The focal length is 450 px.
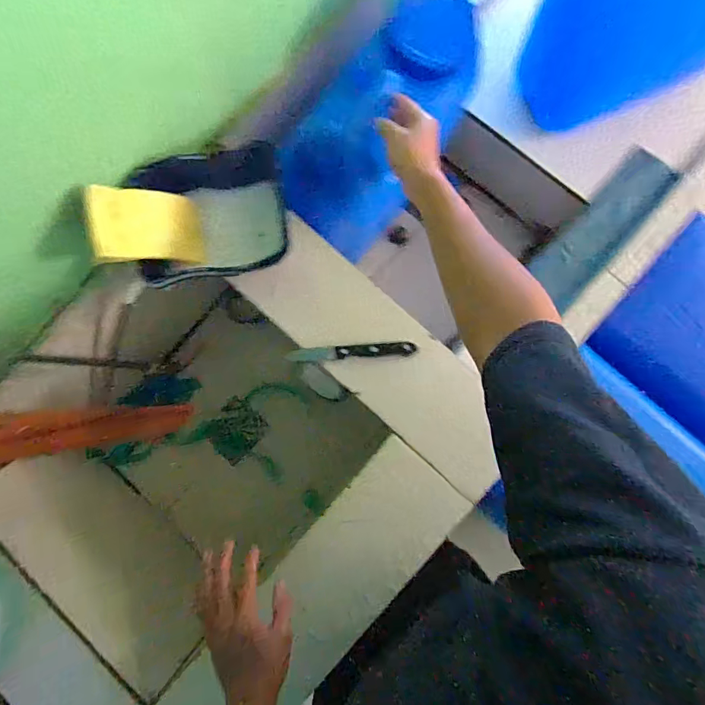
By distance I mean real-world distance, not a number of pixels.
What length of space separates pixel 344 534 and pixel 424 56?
2.344 ft

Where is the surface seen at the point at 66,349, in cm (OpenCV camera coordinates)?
(-46.1, -0.4, 72.8)

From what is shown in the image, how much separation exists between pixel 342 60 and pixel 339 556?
746 millimetres

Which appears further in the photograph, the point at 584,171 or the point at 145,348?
the point at 145,348

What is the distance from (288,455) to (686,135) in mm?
973

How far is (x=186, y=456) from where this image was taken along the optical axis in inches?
38.61

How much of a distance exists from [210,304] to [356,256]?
0.347m

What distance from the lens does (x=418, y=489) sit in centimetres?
61.0

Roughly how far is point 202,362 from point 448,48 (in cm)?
74.5

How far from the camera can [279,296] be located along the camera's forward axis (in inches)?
25.19

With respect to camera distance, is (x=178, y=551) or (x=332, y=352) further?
(x=178, y=551)

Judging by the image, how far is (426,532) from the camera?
1.984 feet

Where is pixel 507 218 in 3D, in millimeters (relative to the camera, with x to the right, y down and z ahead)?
(354, -307, 1036)

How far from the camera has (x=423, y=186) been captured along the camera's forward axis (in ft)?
1.596

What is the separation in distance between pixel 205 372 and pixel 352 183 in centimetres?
51.0

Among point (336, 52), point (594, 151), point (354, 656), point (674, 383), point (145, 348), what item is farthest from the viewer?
point (674, 383)

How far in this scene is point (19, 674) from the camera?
0.613 meters

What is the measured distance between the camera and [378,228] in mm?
907

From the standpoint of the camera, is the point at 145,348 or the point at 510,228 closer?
the point at 145,348

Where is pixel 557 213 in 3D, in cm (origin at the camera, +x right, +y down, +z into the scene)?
(42.8, -29.0, 94.3)

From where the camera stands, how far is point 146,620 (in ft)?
2.812

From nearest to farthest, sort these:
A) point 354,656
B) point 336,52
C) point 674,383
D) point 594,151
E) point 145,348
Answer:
point 354,656, point 336,52, point 594,151, point 145,348, point 674,383

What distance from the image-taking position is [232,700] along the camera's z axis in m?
0.457
